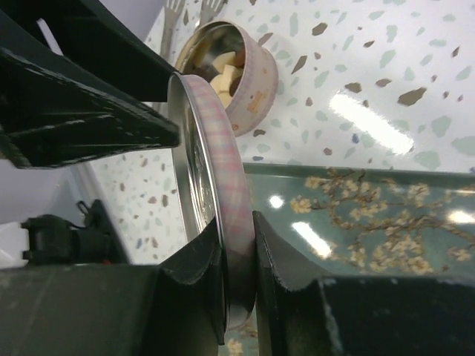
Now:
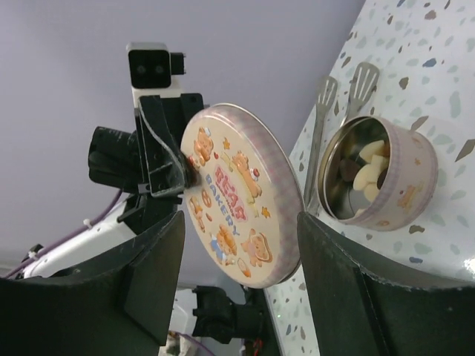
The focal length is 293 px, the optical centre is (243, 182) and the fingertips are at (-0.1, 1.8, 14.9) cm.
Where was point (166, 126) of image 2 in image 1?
out of view
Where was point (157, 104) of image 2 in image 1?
out of view
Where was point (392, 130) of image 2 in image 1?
[247, 37]
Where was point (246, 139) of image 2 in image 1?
out of view
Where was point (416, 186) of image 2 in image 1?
[263, 93]
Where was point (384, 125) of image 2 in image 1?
[241, 31]
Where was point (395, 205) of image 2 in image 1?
[246, 109]
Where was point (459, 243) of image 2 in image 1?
[291, 140]
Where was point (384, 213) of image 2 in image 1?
[236, 117]
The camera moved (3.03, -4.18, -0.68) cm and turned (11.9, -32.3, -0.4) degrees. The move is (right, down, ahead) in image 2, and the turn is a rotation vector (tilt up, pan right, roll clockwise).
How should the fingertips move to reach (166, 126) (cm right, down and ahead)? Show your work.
Same point in image 1: out of view, so can't triangulate
Depth ≈ 26.7 cm
Right of the camera = (x - centre x) * depth / focal length = (166 - 243) * 26.7 / 293 = -7.0 cm
Down from the camera = (y - centre y) * depth / focal length = (126 - 182) * 26.7 / 293 = -5.1 cm
From the fingertips = (right, down, depth) - fingertips = (-7.0, -5.1, 26.7) - (-0.1, 1.8, 14.9) = (-6.9, -6.9, 11.8) cm
Between the fingers? no
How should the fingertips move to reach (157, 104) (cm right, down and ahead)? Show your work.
Same point in image 1: out of view, so can't triangulate
Depth ≈ 28.3 cm
Right of the camera = (x - centre x) * depth / focal length = (157 - 243) * 28.3 / 293 = -8.3 cm
Down from the camera = (y - centre y) * depth / focal length = (104 - 182) * 28.3 / 293 = -7.5 cm
From the fingertips = (right, down, depth) - fingertips = (-8.3, -7.5, 28.3) - (-0.1, 1.8, 14.9) = (-8.2, -9.3, 13.4) cm
Between the fingers? no
